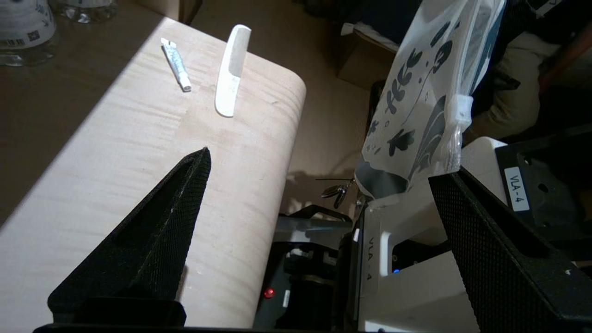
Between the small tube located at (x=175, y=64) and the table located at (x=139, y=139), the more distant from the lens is the small tube.
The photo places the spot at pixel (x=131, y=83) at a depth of 0.319m.
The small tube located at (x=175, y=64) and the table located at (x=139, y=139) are 0.103m apart.
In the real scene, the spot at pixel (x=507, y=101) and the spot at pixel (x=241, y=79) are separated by 1.310m, point to point.
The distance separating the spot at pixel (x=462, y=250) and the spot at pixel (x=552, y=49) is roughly 1.672m.
